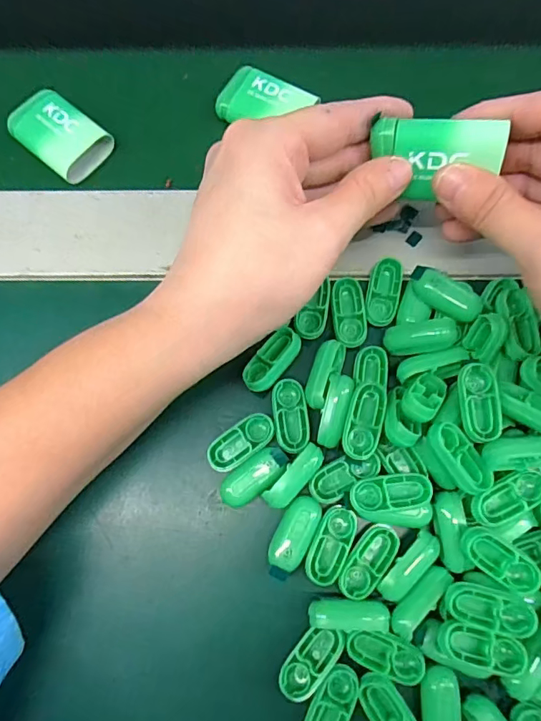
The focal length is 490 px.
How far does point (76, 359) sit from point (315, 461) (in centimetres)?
11.0

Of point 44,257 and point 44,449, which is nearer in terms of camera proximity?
point 44,449

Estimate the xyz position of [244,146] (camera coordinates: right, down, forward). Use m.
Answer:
(-0.009, -0.076, 0.173)

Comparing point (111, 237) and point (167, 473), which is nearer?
point (167, 473)

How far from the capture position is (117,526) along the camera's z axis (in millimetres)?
223

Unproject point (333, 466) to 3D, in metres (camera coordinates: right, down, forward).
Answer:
(0.029, 0.048, 0.224)

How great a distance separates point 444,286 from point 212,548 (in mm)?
162

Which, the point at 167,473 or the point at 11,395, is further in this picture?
the point at 167,473

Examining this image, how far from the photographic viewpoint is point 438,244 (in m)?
0.254

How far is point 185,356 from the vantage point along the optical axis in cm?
17.2

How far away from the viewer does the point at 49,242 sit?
0.255m

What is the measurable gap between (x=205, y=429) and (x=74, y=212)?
0.441ft

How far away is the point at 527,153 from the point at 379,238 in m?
0.076

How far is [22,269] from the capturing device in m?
0.253

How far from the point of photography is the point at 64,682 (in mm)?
212

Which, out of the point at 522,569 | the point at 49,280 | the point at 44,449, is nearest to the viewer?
the point at 44,449

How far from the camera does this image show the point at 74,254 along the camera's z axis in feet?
0.836

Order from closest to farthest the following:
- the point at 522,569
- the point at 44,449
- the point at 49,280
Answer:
the point at 44,449, the point at 522,569, the point at 49,280

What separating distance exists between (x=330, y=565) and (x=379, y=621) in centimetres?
2.9

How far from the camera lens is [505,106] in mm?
187

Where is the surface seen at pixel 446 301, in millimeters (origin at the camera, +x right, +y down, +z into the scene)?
(82, -28, 229)

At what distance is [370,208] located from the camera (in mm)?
193

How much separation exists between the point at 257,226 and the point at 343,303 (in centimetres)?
8.5
